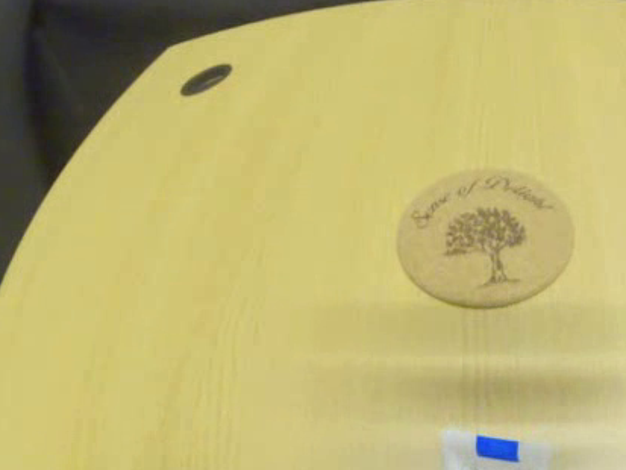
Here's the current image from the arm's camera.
The z-distance from the camera to pixel 255,43 is 55.1 centimeters.
The scene depth at pixel 129,370 is 26.6 centimeters.
Seen from the camera, pixel 510,341 lies at a depth of 19.8 centimeters.
Checking pixel 303,300 against pixel 428,335, the farther from the camera turns out to be pixel 303,300.
Along the camera's viewing axis, pixel 399,402 is 19.7 centimeters out.
From pixel 255,43 to pixel 510,341 it is 50.5 centimeters.
